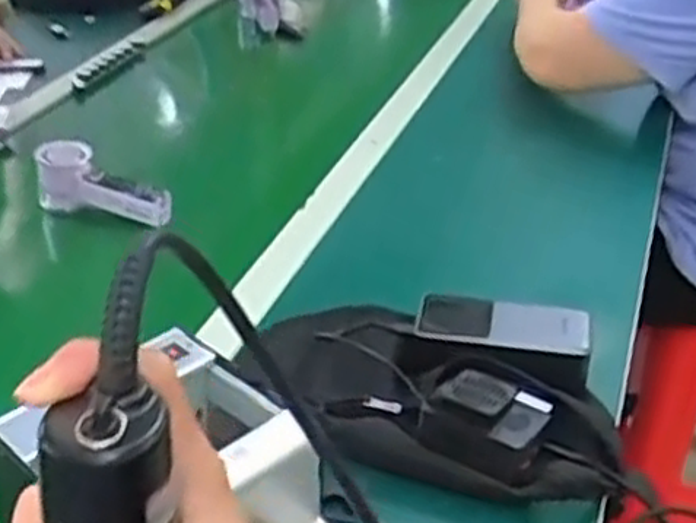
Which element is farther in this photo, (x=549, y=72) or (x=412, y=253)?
(x=412, y=253)

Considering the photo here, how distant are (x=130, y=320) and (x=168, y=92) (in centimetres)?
179.2

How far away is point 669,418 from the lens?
1496 millimetres

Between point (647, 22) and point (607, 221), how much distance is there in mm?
288

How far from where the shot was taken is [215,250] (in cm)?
237.5

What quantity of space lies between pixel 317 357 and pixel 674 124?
0.695m

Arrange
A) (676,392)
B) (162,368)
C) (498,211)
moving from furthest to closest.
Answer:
(676,392) > (498,211) > (162,368)

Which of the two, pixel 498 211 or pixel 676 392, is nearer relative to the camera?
pixel 498 211

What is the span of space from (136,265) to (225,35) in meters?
1.685

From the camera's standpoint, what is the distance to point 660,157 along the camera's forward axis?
125.6cm

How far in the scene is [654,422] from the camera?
1.545m

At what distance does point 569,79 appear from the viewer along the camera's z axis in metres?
1.247

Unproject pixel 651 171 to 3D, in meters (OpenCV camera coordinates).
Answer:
(0.395, -0.117, 1.269)

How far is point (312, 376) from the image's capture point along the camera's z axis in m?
0.738

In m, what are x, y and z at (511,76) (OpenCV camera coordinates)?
(0.208, -0.235, 1.235)

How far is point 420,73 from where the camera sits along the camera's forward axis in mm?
1249

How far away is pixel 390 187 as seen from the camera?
127.2cm

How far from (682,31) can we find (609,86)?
0.423ft

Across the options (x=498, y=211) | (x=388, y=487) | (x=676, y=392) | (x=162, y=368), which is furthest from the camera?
(x=676, y=392)

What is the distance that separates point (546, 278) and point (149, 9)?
2.741ft

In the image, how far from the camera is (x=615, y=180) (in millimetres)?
1287

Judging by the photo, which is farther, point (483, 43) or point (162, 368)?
point (483, 43)

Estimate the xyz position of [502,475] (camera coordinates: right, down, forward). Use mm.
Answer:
(102, 142, 644)
